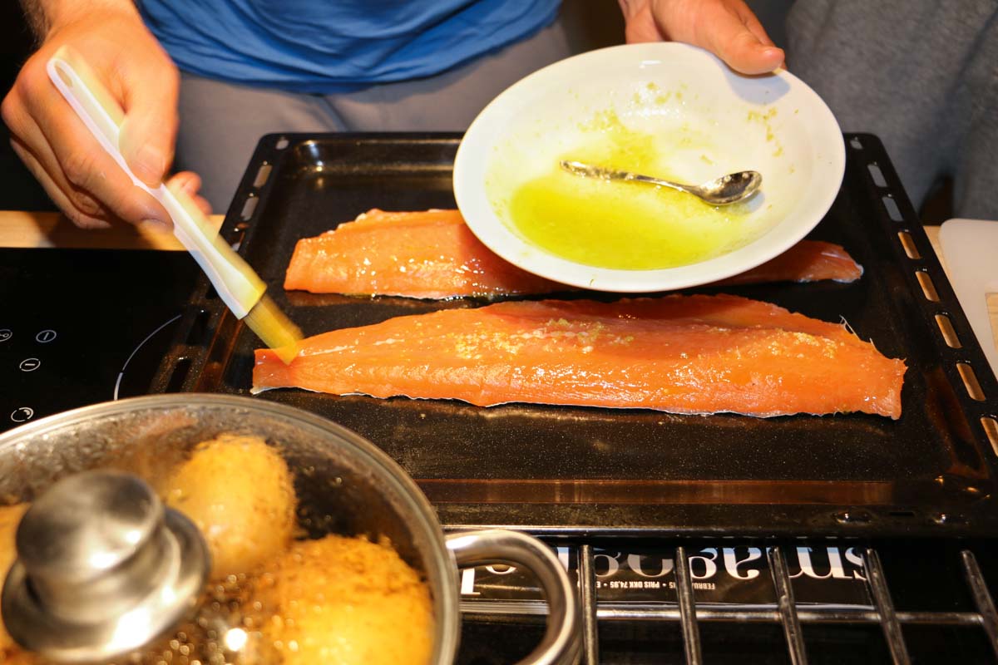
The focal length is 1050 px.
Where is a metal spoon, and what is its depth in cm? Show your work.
Location: (704, 191)
Edges: (560, 165), (754, 191)
Apparent span = √((754 − 560)² + (191 − 165)²) = 196 px
True span ≈ 11.8 cm
Depth = focal length × true span ÷ apparent span = 1050 × 11.8 ÷ 196 = 63.2 cm
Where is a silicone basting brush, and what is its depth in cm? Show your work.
Location: (179, 211)
Edges: (53, 56), (293, 358)
Apparent span = √((293 − 53)² + (358 − 56)²) = 386 px
True span ≈ 19.9 cm
Depth = focal length × true span ÷ apparent span = 1050 × 19.9 ÷ 386 = 54.1 cm
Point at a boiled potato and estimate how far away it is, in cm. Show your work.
Location: (235, 500)
Edges: (206, 440), (264, 560)
Apparent span = √((264 − 206)² + (560 − 440)²) = 133 px
True span ≈ 4.8 cm
Depth = focal length × true span ÷ apparent span = 1050 × 4.8 ÷ 133 = 37.9 cm
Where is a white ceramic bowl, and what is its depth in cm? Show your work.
Location: (667, 118)
Edges: (457, 156), (843, 148)
Apparent span = √((843 − 457)² + (156 − 148)²) = 386 px
True span ≈ 24.2 cm
Depth = focal length × true span ÷ apparent span = 1050 × 24.2 ÷ 386 = 65.8 cm
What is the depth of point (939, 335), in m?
0.585
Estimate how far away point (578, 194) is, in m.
0.652
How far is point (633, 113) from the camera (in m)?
0.688
